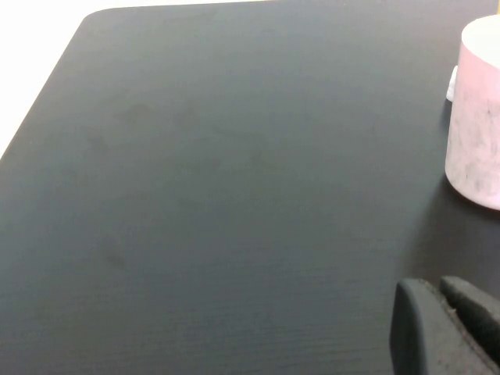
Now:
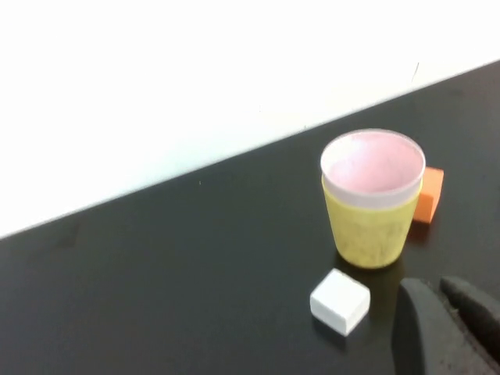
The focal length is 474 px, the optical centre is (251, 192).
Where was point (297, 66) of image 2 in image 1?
out of view
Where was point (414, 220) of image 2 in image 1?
out of view
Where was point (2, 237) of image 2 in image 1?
[146, 5]
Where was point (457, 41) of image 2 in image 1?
out of view
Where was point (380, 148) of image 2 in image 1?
out of view
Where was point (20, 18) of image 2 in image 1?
out of view
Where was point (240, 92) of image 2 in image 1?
out of view
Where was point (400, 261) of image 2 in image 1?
out of view
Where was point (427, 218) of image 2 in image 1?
out of view
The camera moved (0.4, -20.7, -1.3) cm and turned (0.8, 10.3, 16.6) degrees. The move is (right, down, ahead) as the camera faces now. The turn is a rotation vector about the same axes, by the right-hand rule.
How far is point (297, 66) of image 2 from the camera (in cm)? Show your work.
Same point in image 1: out of view, so can't triangulate
Depth ≈ 56.1 cm
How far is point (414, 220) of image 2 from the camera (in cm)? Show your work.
Same point in image 1: out of view, so can't triangulate
Depth ≈ 46.5 cm
